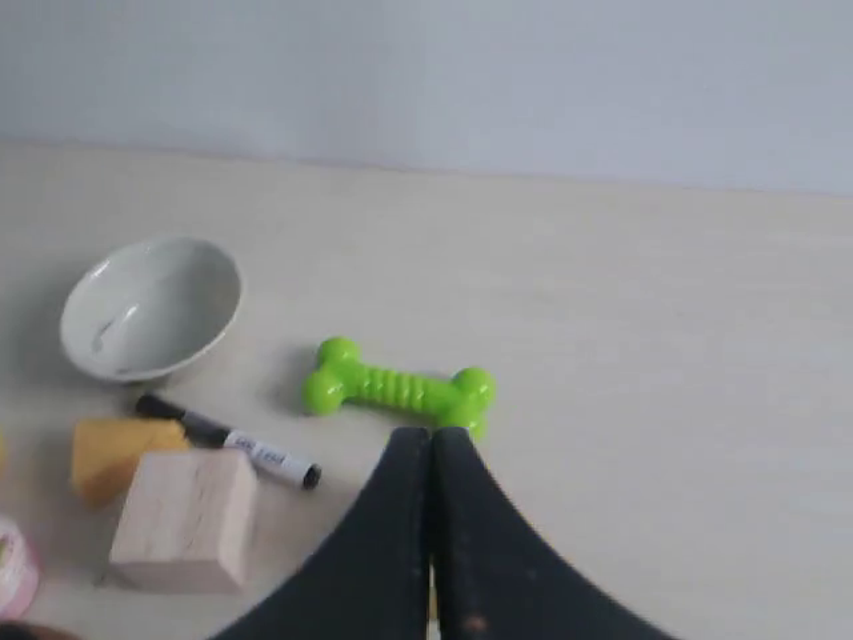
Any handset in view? No.
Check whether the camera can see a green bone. Yes.
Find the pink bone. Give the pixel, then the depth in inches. Not in this picture.
